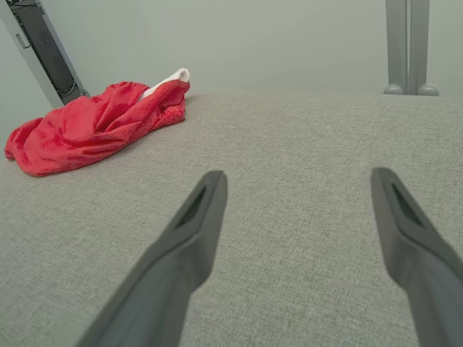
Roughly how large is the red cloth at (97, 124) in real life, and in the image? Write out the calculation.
Actual size ≈ 22.9 cm
Opposite edges: (18, 162), (187, 83)
Apparent size = √((187 − 18)² + (162 − 83)²) = 187 px
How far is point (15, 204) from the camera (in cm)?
36.5
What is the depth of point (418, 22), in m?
0.654
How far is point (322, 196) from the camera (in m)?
0.275
